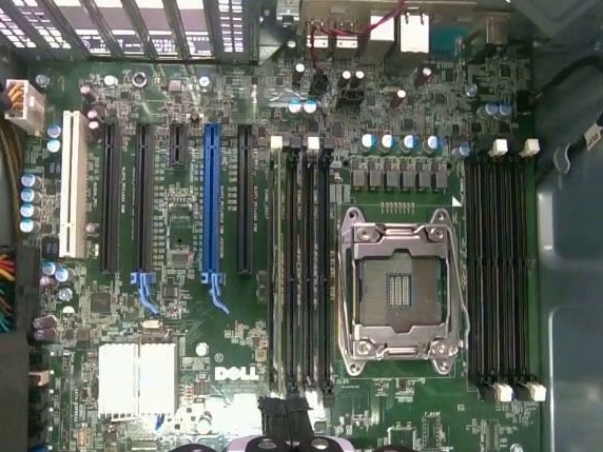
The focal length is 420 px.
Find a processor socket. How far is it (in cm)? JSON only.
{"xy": [397, 290], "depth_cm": 25.5}
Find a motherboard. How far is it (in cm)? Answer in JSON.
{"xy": [180, 137], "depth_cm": 25.0}
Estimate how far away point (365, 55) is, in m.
0.252
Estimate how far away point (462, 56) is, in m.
0.267
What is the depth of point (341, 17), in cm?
24.1
